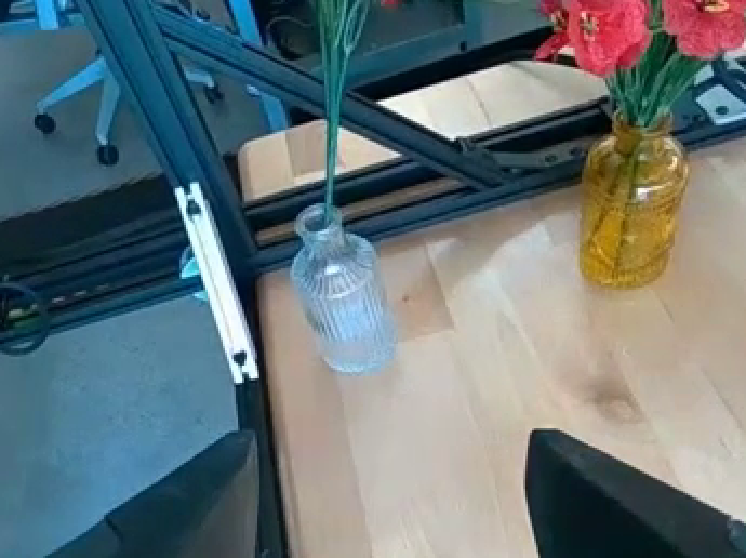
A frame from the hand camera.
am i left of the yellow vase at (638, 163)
yes
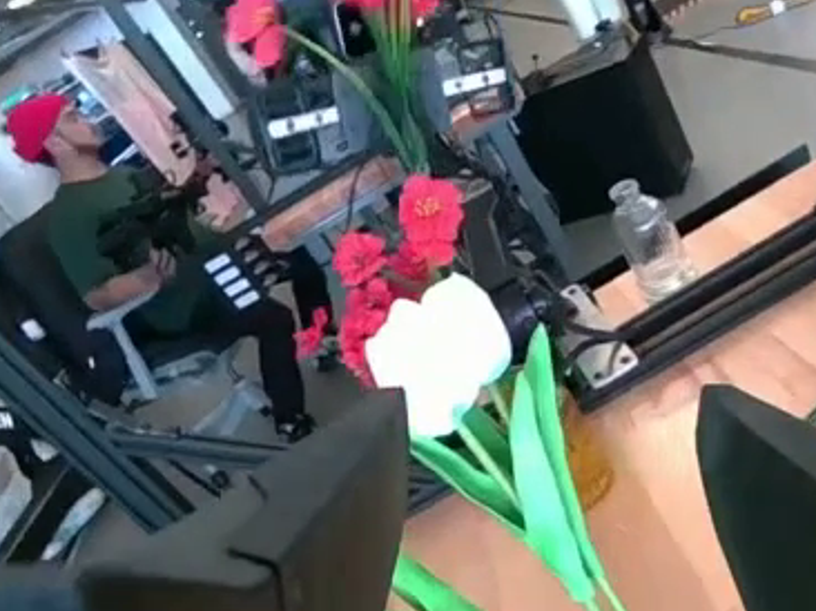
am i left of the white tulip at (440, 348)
no
